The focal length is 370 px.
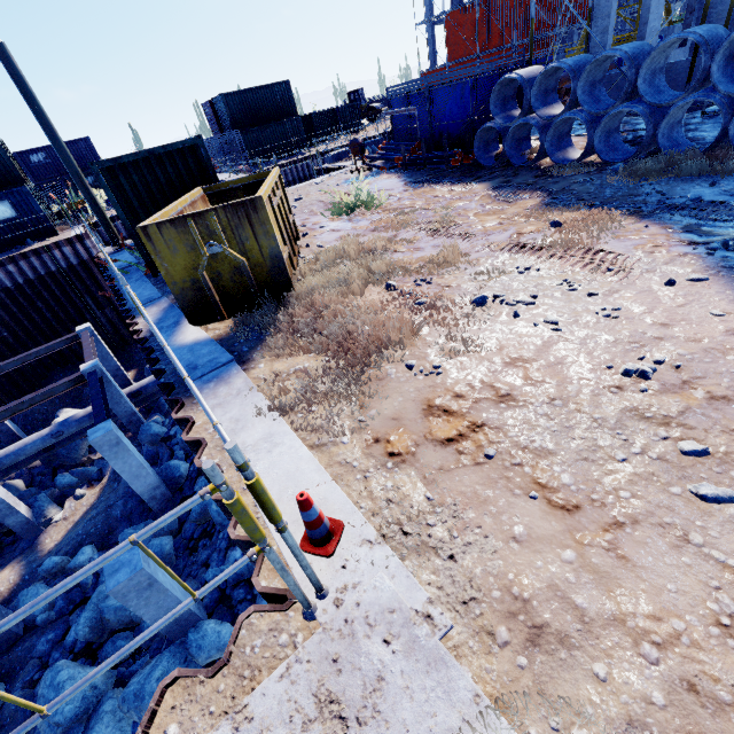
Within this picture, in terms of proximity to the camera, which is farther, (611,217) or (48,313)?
(48,313)

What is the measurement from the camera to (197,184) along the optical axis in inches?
352

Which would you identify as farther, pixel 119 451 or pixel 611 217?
pixel 119 451

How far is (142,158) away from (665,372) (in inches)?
406

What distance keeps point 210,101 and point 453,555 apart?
39.0 m

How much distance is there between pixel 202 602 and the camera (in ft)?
27.2

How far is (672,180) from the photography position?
7.14 m

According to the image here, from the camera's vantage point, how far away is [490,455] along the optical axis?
287 centimetres

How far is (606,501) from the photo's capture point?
2438 millimetres

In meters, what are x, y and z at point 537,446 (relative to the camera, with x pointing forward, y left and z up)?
(2.89, -1.34, -0.63)

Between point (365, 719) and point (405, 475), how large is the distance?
1.47 m

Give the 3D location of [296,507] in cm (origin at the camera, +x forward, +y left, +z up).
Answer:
(289, 55, -111)

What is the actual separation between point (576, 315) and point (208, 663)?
29.3 ft

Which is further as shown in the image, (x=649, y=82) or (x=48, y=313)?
(x=48, y=313)

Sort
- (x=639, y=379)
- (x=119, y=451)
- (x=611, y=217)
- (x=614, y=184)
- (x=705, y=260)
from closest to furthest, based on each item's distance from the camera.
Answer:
(x=639, y=379)
(x=705, y=260)
(x=611, y=217)
(x=614, y=184)
(x=119, y=451)

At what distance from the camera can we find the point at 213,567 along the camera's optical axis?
29.2ft

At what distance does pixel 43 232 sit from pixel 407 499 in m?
26.5

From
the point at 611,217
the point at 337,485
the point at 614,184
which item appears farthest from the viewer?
the point at 614,184

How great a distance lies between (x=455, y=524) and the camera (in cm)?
254

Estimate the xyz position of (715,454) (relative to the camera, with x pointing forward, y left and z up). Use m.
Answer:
(2.54, -2.41, -0.61)

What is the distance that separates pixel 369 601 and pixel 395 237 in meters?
6.82

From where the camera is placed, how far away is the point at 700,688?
1626 millimetres

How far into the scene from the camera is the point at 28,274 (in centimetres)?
1864
